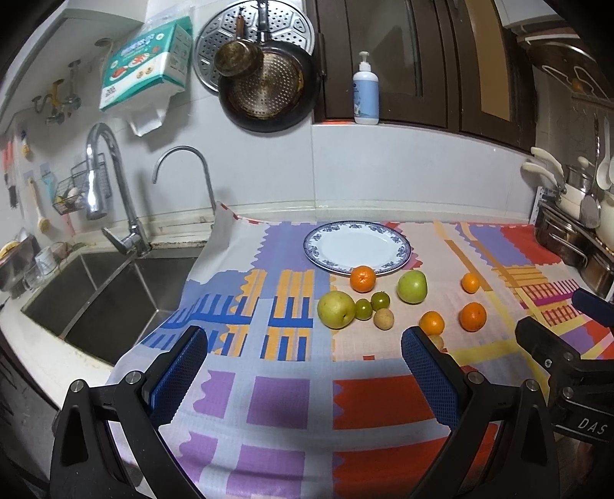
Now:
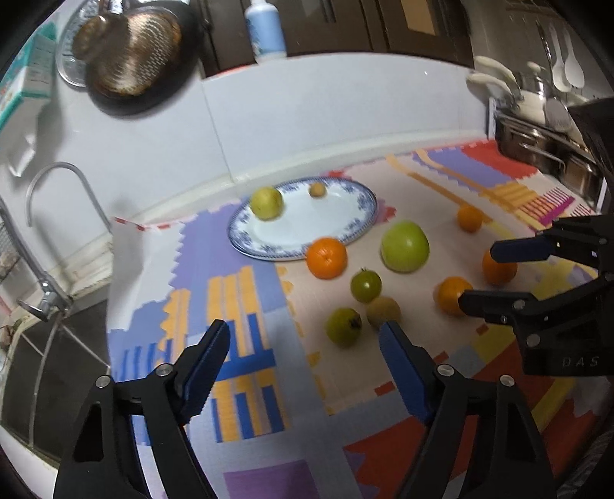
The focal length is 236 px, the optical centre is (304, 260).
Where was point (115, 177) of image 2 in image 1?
[225, 171]
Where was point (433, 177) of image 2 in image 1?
[463, 247]
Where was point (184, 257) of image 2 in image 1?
[265, 249]
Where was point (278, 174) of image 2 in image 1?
[349, 212]
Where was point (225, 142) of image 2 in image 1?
[317, 177]
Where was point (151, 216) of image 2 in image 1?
[245, 211]
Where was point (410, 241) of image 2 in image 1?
[417, 284]
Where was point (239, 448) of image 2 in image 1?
[273, 364]
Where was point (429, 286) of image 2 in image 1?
[420, 315]
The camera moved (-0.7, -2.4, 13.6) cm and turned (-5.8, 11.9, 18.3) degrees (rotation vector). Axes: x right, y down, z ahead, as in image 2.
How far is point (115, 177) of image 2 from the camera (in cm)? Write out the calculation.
Match in image 1: (225, 171)
Lens distortion: too large to triangulate
Depth ≈ 31.9 cm
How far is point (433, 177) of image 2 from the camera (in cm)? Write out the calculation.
Match in image 1: (463, 247)
Lens distortion: too large to triangulate
Depth ≈ 37.2 cm
